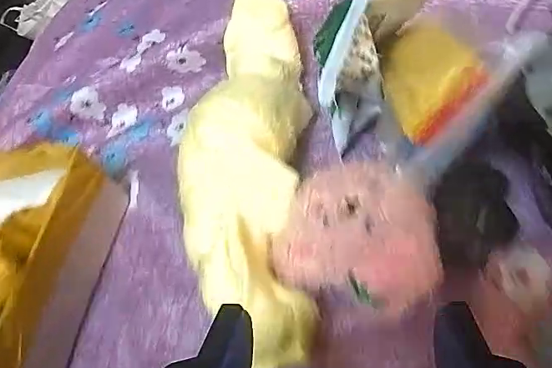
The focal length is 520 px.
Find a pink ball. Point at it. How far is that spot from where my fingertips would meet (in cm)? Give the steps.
Where the fingertips would meet: at (343, 327), depth ≈ 12.9 cm
Pink ball: at (356, 239), depth ≈ 15.6 cm
Forward = object depth - fingertip depth = 15.6 - 12.9 = 2.7 cm
Right of the fingertips ≈ 0.4 cm
Down from the fingertips ≈ -2.0 cm
Distance = √(forward² + right² + down²) = √(2.7² + 0.4² + (-2.0)²) = 3.4 cm
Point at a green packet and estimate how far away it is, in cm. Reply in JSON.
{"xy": [356, 47], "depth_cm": 16.0}
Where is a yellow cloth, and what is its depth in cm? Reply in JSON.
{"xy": [247, 147], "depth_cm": 17.8}
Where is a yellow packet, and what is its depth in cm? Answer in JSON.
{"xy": [432, 80], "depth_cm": 14.4}
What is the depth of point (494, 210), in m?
0.156
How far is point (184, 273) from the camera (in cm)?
20.5
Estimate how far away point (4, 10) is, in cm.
102.0
